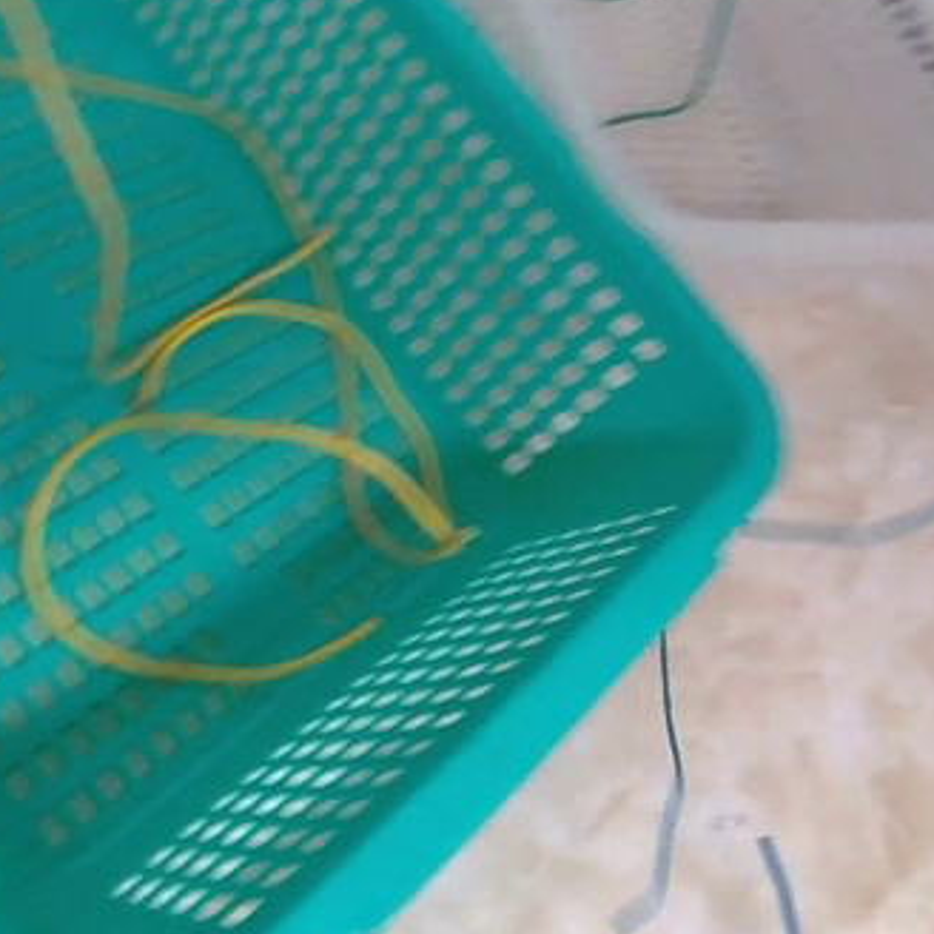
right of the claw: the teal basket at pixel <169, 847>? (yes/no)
No.
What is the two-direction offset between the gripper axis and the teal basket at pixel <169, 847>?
In gripper coordinates, pointing the fingers straight at the teal basket at pixel <169, 847> calls for a shift of 8.3 centimetres to the left and 14.9 centimetres down.
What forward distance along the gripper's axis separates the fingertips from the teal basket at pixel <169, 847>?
The teal basket at pixel <169, 847> is 13.7 centimetres ahead.
